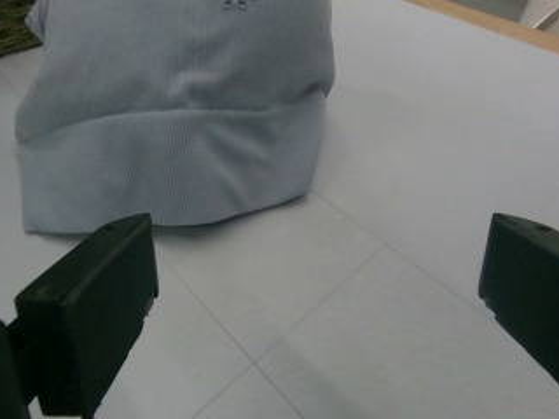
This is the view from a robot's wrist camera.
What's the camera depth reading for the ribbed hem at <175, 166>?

183 mm

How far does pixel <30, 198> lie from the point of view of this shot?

212 mm

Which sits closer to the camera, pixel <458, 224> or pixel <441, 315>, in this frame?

pixel <441, 315>

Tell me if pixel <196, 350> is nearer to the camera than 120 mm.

nope

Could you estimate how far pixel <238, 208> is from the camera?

202 mm

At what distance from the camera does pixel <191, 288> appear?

185 mm

